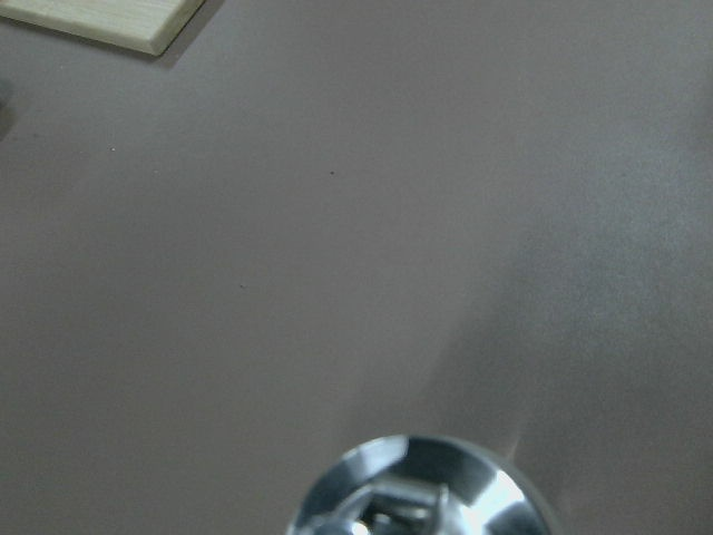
Q1. closer one? the spot at (167,304) / the spot at (295,95)
(1) the spot at (295,95)
(2) the spot at (167,304)
A1. 2

Q2. What distance is the spot at (455,180) from the camera at?
(1) 31.9 centimeters
(2) 19.5 centimeters
A2. 1

Q3. Estimate the distance between the camera and the spot at (306,272).
(1) 31.4 centimeters
(2) 18.3 centimeters
A3. 1

Q4. Check whether the distance from the camera to the spot at (32,487) is below 20 centimeters.
(1) No
(2) Yes
A4. 1

Q5. How far is the spot at (264,245) from me, looking through this camera?
(1) 156.2 centimeters
(2) 71.7 centimeters
(3) 32.9 centimeters
(4) 340.3 centimeters
A5. 3

